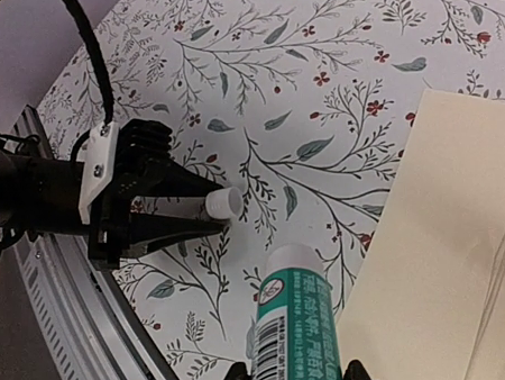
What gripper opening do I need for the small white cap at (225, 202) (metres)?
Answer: The small white cap at (225, 202): about 0.028 metres.
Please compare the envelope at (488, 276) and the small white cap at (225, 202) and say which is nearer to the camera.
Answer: That's the envelope.
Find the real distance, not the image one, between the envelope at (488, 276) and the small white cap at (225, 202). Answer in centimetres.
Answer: It comes to 19.3 centimetres.
